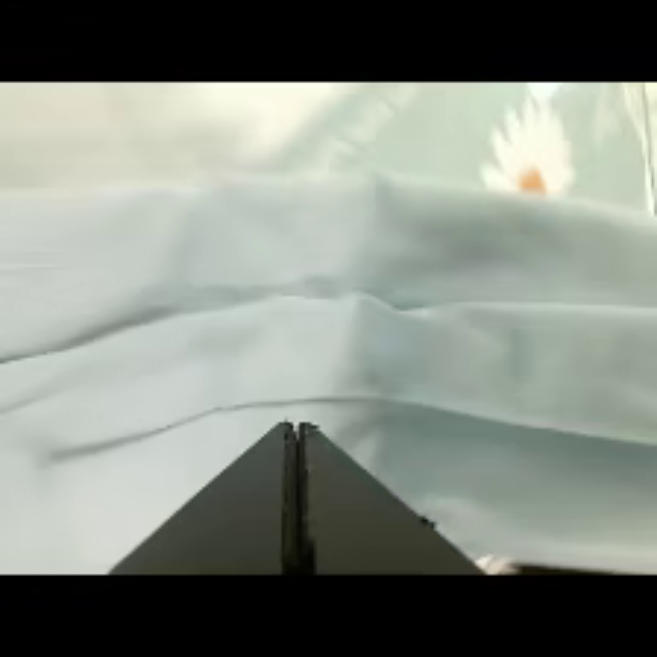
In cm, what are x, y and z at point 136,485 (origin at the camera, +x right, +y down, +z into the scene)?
(-7.0, 6.0, 29.3)

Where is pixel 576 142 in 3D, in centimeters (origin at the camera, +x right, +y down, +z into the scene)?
(18.5, -13.5, 48.1)

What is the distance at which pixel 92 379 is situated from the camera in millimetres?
264

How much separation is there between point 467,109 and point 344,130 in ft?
0.333

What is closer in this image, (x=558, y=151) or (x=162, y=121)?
(x=162, y=121)

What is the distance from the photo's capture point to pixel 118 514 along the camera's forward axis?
11.43 inches

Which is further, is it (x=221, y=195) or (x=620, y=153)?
(x=620, y=153)

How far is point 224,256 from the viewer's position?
294 mm

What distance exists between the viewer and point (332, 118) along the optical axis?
1.030ft

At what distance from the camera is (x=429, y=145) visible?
0.369 m

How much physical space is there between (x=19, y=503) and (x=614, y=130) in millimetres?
472

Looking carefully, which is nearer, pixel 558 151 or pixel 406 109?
pixel 406 109

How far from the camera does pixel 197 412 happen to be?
301mm

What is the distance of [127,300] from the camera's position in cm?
26.4

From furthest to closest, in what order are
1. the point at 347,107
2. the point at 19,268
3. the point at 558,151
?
the point at 558,151 > the point at 347,107 > the point at 19,268

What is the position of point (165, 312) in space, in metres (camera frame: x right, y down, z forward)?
(-0.056, -0.011, 0.281)

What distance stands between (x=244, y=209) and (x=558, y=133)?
267 mm

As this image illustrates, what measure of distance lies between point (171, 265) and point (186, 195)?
2.8 cm

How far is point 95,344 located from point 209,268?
57 mm

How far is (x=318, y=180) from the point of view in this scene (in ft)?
1.039

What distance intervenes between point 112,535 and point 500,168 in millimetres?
298

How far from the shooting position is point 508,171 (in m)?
0.428

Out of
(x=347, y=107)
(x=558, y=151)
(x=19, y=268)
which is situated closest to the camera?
(x=19, y=268)
